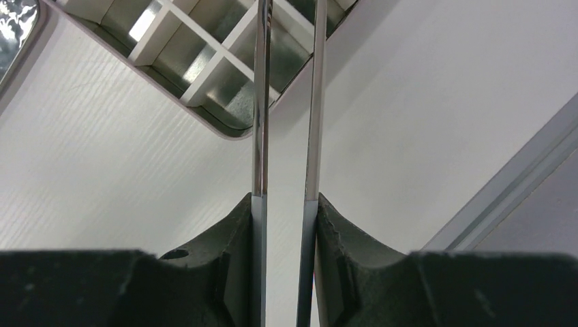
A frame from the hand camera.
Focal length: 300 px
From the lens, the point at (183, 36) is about 22.5 cm away.
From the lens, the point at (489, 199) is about 29.7 cm away.
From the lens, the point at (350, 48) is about 24.1 cm away.
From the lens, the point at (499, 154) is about 27.7 cm away.
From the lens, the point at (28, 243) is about 26.0 cm away.
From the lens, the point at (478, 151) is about 27.5 cm away.
